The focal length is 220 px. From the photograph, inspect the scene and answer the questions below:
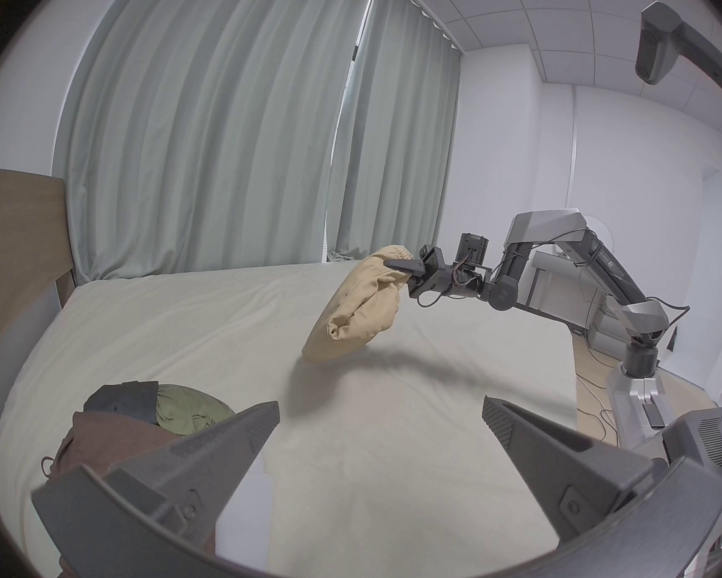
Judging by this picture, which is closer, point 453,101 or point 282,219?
point 282,219

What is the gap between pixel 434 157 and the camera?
1.863 m

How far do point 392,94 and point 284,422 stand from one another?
198.5cm

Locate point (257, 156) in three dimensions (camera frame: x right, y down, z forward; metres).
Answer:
(-0.552, -0.693, 0.995)

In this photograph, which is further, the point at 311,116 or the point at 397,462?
the point at 311,116

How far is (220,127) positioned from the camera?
0.820 meters

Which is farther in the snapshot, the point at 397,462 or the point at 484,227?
the point at 484,227

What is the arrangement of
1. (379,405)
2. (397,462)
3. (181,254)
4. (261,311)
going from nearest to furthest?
1. (397,462)
2. (379,405)
3. (261,311)
4. (181,254)

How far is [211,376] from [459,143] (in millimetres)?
2622

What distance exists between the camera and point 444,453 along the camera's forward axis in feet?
0.923

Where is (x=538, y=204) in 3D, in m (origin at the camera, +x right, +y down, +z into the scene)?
(1.987, -0.975, 1.926)

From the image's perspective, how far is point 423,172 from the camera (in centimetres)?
182.2

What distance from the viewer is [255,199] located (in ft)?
3.568

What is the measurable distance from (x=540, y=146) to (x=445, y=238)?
5.465 ft

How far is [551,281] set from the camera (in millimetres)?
1974

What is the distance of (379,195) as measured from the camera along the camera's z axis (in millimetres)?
1614

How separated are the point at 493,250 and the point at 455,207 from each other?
588 millimetres

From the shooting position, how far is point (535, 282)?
1963 millimetres

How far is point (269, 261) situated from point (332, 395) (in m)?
1.086

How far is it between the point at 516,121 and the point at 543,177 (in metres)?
0.743

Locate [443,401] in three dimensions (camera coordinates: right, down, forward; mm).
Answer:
(166, 229, 396)

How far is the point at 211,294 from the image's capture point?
739 mm

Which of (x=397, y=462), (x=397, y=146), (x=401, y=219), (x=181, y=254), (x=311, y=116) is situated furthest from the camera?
(x=401, y=219)
